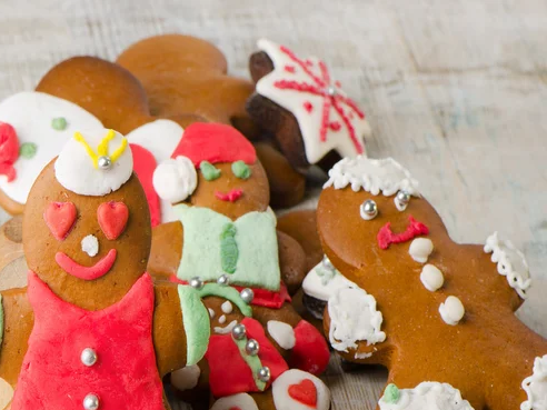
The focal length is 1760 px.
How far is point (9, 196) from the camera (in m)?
0.627
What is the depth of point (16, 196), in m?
0.626
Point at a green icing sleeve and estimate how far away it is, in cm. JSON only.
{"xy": [194, 323], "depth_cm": 51.8}
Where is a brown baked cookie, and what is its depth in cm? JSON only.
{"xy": [81, 362], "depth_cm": 51.6}
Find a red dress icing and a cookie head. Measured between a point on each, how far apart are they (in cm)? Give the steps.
Red dress icing: at (70, 381), depth: about 51.7 cm
Cookie head: at (88, 222), depth: about 51.0 cm
Difference in the image plane: about 4.7 cm
Depth difference = 51.7 - 51.0 = 0.7 cm
Straight-line distance = sqrt(difference in the image plane^2 + depth difference^2) = sqrt(4.7^2 + 0.7^2) = 4.8 cm
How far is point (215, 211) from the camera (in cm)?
59.4
